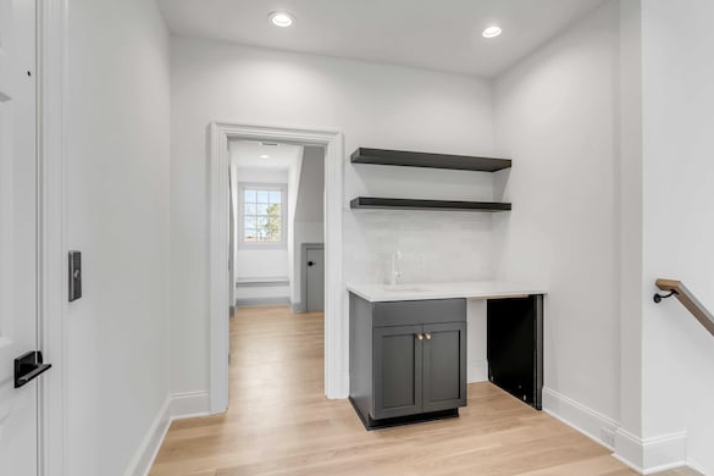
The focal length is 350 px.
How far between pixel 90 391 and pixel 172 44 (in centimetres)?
226

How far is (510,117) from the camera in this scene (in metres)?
2.89

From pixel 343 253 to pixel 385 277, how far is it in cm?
39

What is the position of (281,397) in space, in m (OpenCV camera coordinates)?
(-0.58, 1.23, 2.67)

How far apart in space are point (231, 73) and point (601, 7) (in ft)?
8.04

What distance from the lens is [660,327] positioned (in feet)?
6.26

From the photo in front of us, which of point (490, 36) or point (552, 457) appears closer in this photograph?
point (552, 457)

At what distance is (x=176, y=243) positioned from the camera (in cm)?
242

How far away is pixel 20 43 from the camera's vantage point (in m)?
0.89

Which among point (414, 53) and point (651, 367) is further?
point (414, 53)

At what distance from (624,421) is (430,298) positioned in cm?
124

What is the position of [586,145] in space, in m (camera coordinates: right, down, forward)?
(1.46, -0.59, 2.23)

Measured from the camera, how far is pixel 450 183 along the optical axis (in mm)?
2992

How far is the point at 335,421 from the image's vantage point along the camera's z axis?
91.8 inches

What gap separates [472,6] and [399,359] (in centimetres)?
226

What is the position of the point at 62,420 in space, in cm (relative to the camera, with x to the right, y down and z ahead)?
(-88, 54, 103)

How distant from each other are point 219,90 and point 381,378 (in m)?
2.28

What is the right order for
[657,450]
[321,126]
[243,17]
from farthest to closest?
[321,126]
[243,17]
[657,450]

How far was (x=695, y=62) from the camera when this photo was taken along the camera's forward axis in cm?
198

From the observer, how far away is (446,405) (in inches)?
91.5

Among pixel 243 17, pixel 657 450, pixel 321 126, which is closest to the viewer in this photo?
pixel 657 450

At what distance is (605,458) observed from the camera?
6.42ft

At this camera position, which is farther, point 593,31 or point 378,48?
point 378,48
